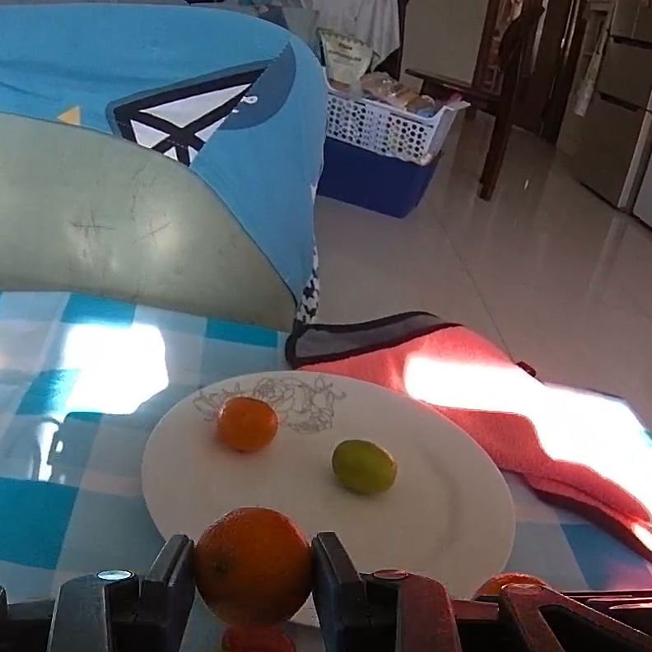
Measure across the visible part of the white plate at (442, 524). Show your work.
Real size ~ 20.8 cm
Opposite edges: (151, 435), (513, 510)
Size in the image = sqrt((513 - 151)**2 + (510 - 435)**2) = 370 px
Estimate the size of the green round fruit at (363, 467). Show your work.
Real size ~ 3.6 cm
Opposite edges: (333, 457), (395, 478)
Size in the image = sqrt((395 - 333)**2 + (478 - 457)**2) = 65 px
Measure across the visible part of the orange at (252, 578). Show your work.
Real size ~ 2.9 cm
Opposite edges: (252, 508), (252, 626)
Size in the image = 626 - 508 = 118 px
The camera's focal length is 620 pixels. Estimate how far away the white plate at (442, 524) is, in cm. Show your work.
Depth = focal length * real size / size in the image = 620 * 20.8 / 370 = 34.9 cm
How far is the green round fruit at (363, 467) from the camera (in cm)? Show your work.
Depth = focal length * real size / size in the image = 620 * 3.6 / 65 = 34.3 cm
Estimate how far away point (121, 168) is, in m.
0.423
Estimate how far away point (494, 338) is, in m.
1.265
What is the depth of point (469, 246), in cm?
172.3
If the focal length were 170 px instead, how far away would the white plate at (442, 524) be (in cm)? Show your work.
Depth = focal length * real size / size in the image = 170 * 20.8 / 370 = 9.6 cm
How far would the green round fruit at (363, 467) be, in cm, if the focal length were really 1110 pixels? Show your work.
Depth = focal length * real size / size in the image = 1110 * 3.6 / 65 = 61.5 cm
